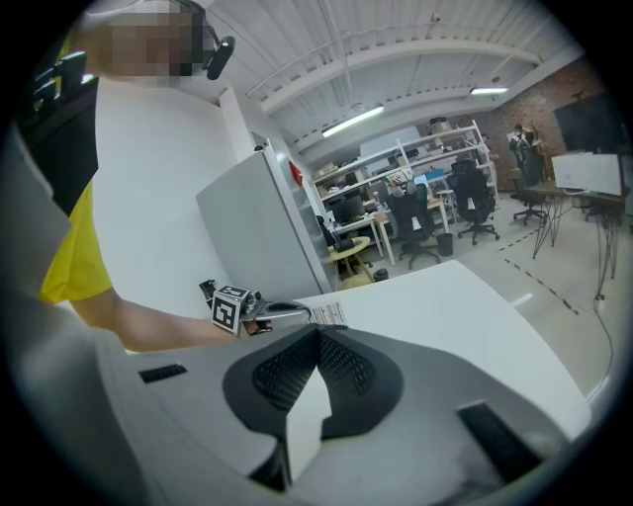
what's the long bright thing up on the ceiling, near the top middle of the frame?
It's a ceiling strip light that's switched on.

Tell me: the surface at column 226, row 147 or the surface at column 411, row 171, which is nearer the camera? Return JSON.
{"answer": "surface at column 226, row 147"}

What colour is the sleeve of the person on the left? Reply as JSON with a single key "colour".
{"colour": "yellow"}

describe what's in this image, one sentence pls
A wide fisheye view over a gripper's dark ribbed fingers at a white table, with a person reaching in from the left using a device with a black-and-white marker, and a workshop-style office with desks, chairs and shelving behind.

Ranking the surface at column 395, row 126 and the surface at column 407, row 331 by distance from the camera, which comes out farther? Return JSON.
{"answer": "surface at column 395, row 126"}

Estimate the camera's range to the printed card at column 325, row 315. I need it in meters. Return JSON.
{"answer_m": 0.275}

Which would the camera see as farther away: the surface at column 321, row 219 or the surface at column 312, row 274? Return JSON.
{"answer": "surface at column 321, row 219"}

